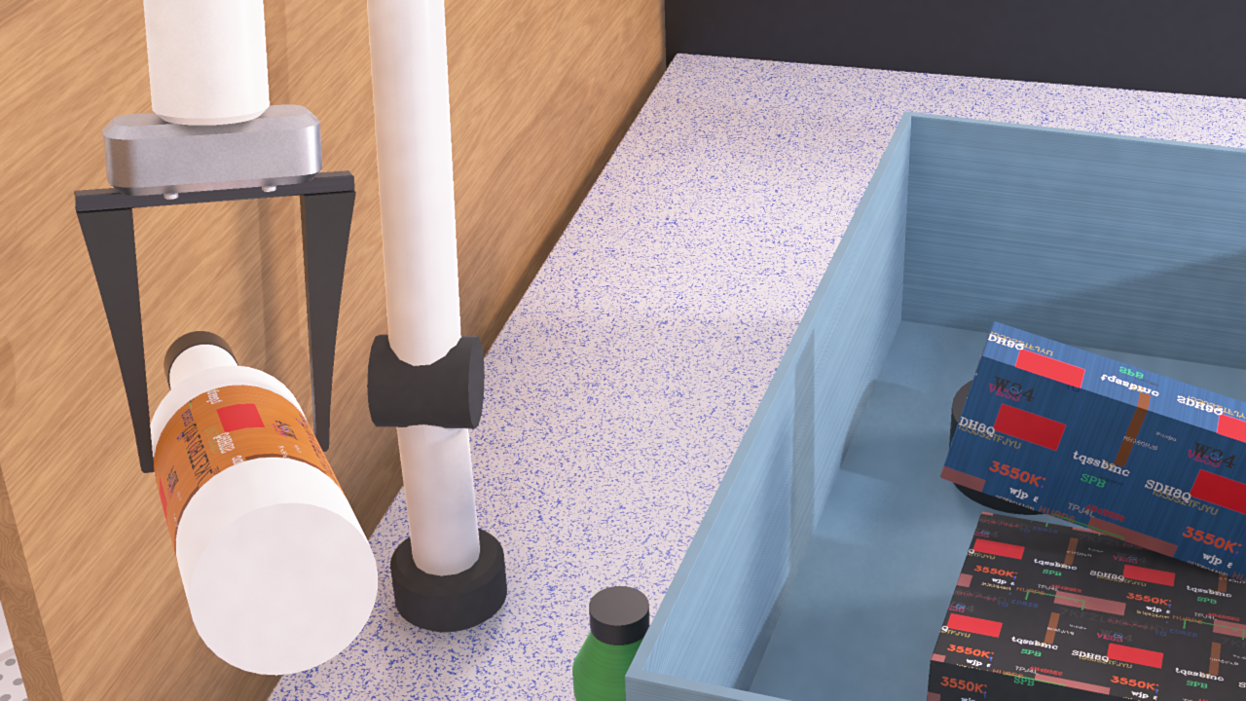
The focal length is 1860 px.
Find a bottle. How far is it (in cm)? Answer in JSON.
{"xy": [256, 515], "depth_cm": 58.4}
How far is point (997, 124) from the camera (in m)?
1.278
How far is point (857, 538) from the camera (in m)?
1.168
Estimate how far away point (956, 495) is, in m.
1.202
